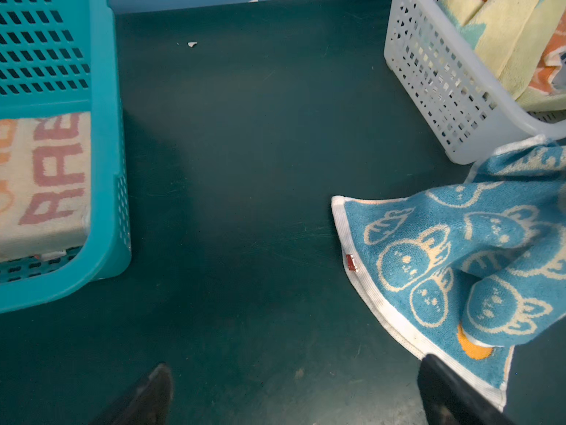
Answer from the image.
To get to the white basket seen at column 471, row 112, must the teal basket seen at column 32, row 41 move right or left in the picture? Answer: right
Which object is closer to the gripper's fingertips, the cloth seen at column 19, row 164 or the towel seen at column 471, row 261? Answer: the towel
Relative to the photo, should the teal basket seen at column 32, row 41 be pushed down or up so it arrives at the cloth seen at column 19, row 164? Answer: down
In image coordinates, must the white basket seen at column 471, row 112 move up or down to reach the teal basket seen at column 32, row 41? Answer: up
